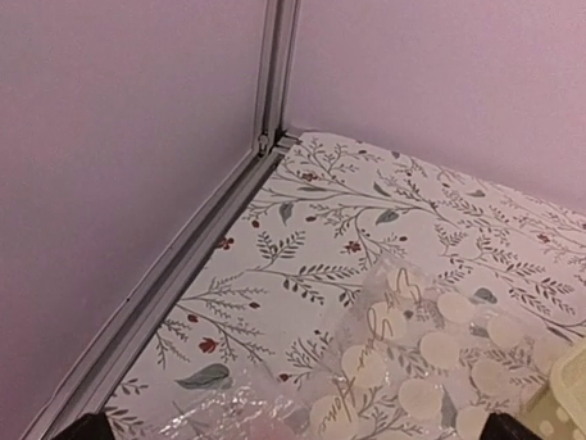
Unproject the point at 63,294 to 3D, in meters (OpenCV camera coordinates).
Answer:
(-0.144, 0.047, 0.246)

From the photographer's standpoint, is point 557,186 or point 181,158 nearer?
point 181,158

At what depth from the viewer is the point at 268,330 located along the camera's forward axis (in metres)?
0.289

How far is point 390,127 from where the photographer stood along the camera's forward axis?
0.523 meters

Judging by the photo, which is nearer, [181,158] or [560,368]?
[560,368]

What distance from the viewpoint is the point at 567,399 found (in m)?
0.165

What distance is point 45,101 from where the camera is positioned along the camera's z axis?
19.3 centimetres

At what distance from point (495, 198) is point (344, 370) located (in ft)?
1.014

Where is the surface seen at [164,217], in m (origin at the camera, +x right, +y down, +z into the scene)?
(-0.110, -0.002, 0.366)

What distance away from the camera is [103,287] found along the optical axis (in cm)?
29.1

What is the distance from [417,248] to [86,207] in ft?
0.892

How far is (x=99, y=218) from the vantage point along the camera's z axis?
269 millimetres

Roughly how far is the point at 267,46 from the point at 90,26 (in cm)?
30.9

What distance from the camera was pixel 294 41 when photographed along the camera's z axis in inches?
19.48

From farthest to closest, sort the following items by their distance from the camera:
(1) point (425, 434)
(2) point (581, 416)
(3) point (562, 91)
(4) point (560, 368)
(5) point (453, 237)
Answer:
(3) point (562, 91) → (5) point (453, 237) → (1) point (425, 434) → (4) point (560, 368) → (2) point (581, 416)

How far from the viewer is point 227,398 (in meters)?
0.243

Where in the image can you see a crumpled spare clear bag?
(428, 357)

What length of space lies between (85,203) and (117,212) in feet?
0.132
